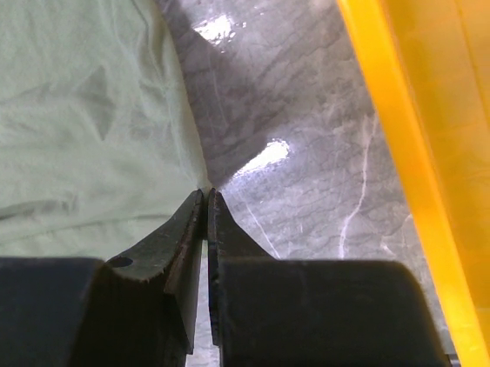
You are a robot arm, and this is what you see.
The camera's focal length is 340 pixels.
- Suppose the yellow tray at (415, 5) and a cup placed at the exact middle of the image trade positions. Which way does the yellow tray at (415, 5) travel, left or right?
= left
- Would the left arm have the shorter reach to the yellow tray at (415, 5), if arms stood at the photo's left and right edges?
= no
